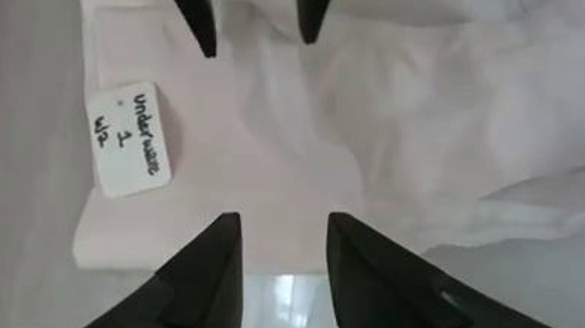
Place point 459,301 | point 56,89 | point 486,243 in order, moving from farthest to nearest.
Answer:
point 56,89
point 486,243
point 459,301

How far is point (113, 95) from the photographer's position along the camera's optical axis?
209 millimetres

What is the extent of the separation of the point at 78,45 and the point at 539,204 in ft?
0.754

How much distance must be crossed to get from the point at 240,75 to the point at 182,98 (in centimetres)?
2.9

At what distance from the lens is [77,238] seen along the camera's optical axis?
199 millimetres

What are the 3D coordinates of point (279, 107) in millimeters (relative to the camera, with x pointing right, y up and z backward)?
(-6, 25, -213)

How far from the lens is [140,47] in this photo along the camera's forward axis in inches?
9.02

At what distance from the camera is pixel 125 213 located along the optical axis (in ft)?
0.652

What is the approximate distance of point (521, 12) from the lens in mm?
196

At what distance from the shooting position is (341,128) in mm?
204

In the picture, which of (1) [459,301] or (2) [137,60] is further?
(2) [137,60]

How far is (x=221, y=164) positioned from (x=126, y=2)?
0.366ft

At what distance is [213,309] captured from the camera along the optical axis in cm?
6.5

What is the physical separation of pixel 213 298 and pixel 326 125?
5.74 inches

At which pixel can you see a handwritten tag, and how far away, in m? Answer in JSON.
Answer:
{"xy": [129, 140], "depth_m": 0.204}

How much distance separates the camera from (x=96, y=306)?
220 mm

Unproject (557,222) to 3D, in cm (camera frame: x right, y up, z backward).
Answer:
(9.1, -2.0, -17.9)

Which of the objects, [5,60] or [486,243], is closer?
[486,243]
